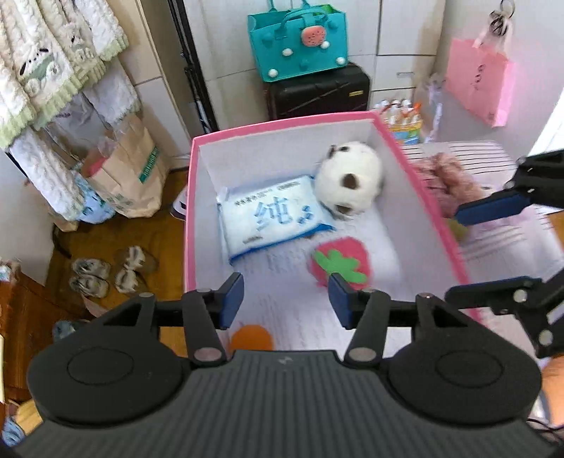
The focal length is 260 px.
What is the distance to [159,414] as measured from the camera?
0.04 metres

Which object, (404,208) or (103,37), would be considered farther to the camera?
(103,37)

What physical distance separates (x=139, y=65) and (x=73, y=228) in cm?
80.5

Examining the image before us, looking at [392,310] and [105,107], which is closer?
[392,310]

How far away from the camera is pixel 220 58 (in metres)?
0.78

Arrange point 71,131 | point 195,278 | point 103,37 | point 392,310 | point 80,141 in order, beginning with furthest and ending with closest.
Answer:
point 80,141, point 71,131, point 103,37, point 195,278, point 392,310

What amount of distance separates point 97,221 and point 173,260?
0.40 metres

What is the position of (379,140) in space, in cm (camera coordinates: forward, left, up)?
(26.6, -10.4, 8.4)

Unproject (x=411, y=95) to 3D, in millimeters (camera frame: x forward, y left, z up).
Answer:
(1094, -635, 607)

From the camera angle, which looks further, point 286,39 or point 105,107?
point 105,107

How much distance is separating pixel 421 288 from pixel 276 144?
0.21 metres

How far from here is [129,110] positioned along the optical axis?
2.806 feet

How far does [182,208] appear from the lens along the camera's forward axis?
429 millimetres

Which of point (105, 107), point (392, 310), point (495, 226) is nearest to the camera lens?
point (392, 310)

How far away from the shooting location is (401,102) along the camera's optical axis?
1.11 m

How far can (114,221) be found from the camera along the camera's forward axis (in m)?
1.15

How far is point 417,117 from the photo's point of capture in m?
1.07

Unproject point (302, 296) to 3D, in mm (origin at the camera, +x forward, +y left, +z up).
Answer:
(268, -20, -83)

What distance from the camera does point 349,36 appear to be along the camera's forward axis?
0.81 metres

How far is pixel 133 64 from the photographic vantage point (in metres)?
0.78

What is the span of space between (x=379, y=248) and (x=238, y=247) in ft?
0.53

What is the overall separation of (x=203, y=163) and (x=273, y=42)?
0.56 meters

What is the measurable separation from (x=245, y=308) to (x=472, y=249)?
296 mm
